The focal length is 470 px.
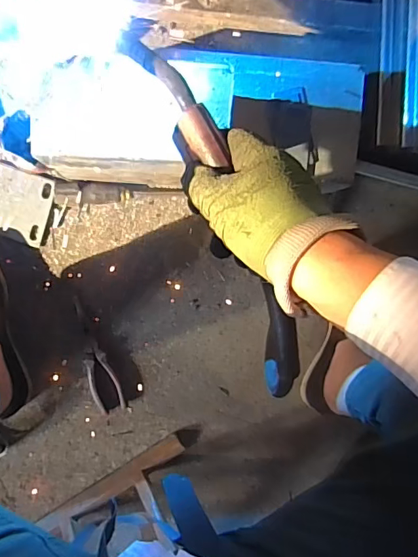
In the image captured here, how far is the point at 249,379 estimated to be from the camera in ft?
2.614

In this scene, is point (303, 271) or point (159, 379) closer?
point (303, 271)

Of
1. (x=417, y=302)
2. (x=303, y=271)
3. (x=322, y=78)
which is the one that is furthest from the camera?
(x=322, y=78)

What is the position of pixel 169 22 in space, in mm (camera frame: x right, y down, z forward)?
(-61, -385, 716)

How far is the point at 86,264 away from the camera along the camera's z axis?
73.4 centimetres

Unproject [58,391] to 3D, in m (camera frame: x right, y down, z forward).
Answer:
(-0.246, 0.185, 0.744)

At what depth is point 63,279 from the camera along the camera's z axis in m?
0.730

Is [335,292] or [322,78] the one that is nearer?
[335,292]

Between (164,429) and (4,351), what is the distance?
293 millimetres

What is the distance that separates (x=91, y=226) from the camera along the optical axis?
2.397ft

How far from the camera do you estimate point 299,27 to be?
72.3 cm

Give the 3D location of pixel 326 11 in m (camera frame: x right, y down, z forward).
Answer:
(0.173, -0.395, 0.718)

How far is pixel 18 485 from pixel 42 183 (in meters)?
0.498

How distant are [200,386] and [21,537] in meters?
0.441

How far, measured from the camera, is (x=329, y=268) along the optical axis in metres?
0.303

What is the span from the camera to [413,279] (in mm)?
286

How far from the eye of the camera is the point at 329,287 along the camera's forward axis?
306 mm

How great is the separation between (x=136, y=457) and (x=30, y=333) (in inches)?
10.86

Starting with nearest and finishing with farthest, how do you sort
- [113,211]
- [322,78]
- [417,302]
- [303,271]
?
[417,302] < [303,271] < [322,78] < [113,211]

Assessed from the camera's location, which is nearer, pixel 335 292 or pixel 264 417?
pixel 335 292

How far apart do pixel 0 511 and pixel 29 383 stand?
36.8 cm

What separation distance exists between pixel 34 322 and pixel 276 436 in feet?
1.499

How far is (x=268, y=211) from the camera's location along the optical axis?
31.8 centimetres
